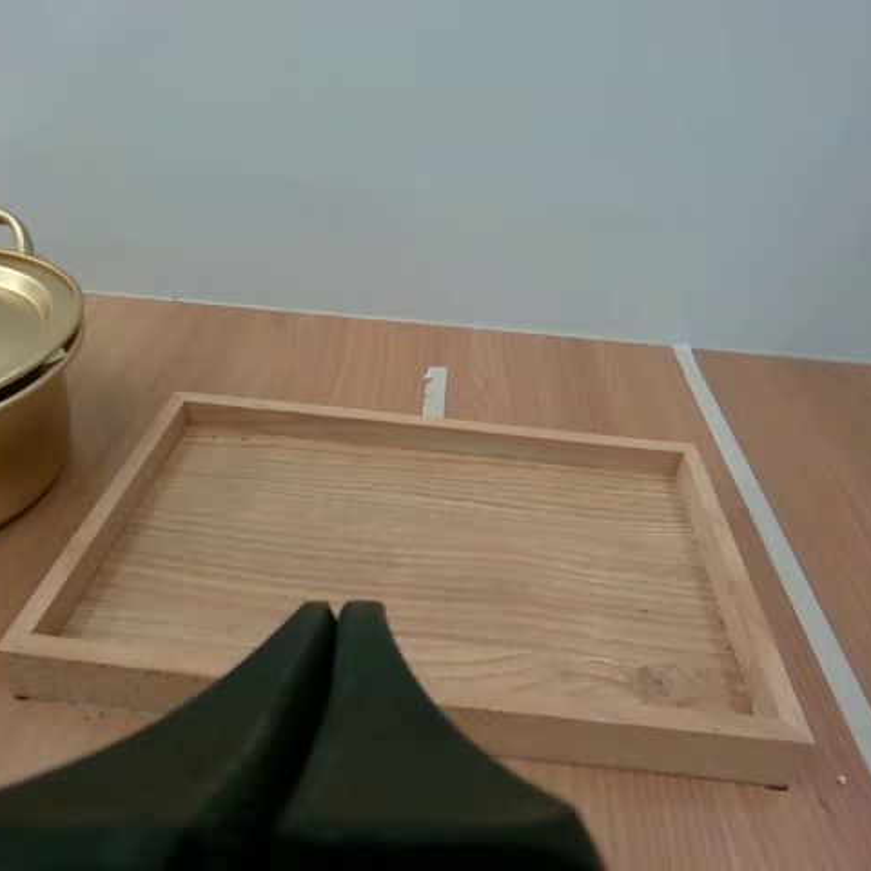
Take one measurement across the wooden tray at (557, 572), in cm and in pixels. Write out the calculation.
Real span ≈ 26.2 cm
Opposite edges: (70, 544), (762, 618)
Apparent span = √((762 - 70)² + (618 - 544)²) = 696 px
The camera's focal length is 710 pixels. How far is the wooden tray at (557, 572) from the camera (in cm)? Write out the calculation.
Distance from the camera = focal length · real span / apparent span = 710 · 26.2 / 696 = 26.7 cm
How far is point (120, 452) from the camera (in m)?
0.351
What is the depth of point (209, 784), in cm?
5.7
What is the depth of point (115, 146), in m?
0.433
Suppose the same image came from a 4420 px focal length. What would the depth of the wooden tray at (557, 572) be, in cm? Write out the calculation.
Distance from the camera = focal length · real span / apparent span = 4420 · 26.2 / 696 = 166.4 cm
